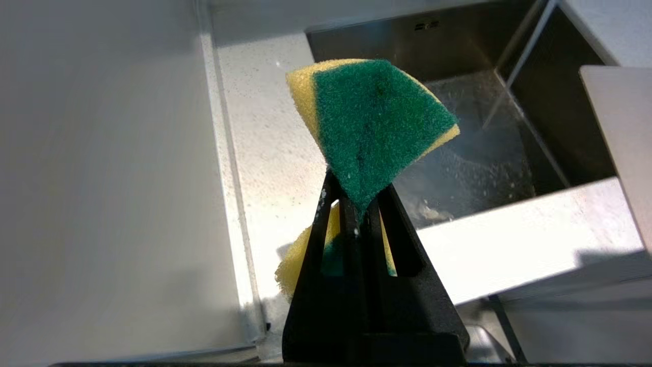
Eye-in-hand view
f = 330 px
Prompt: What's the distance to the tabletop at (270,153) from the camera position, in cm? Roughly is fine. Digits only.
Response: 48

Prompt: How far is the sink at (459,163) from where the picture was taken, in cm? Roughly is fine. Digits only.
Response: 71

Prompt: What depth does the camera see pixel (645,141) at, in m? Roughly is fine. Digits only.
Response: 0.49

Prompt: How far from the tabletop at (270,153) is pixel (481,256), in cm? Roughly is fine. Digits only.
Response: 31

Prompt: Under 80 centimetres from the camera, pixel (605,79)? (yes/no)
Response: Yes.

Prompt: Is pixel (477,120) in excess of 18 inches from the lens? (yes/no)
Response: Yes.

